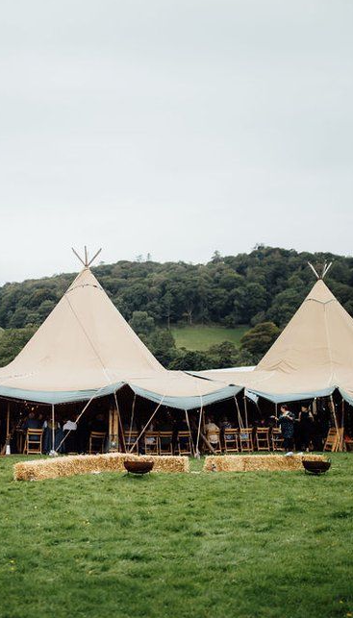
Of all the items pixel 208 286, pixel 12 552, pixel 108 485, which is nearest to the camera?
pixel 12 552

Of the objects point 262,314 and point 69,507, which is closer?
point 69,507

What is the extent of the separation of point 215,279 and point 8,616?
234ft

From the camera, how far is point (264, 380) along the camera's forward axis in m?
24.0

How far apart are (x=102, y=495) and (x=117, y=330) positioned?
44.5ft

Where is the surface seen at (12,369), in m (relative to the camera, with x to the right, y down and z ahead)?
(-5.07, 1.88, 23.23)

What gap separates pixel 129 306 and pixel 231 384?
4876 centimetres

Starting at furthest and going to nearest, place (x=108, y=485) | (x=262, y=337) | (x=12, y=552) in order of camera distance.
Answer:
(x=262, y=337) → (x=108, y=485) → (x=12, y=552)

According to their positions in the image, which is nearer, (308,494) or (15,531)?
(15,531)

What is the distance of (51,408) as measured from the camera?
21.8 metres

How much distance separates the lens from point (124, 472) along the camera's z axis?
1445cm

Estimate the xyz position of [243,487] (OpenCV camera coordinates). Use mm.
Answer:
(1088, 2892, 12118)

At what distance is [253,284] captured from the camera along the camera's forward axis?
231ft

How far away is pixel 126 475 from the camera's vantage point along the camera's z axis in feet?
45.2

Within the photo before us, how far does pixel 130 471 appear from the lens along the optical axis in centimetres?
1332

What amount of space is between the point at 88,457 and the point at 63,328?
10.0 metres

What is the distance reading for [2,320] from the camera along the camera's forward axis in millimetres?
71364

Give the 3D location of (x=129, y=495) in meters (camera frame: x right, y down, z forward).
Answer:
(-0.72, 2.87, 11.52)

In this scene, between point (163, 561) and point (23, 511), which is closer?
point (163, 561)

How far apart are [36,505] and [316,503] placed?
156 inches

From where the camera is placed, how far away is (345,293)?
60165 mm

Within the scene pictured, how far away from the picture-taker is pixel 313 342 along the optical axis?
2561 cm

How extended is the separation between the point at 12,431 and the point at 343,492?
452 inches
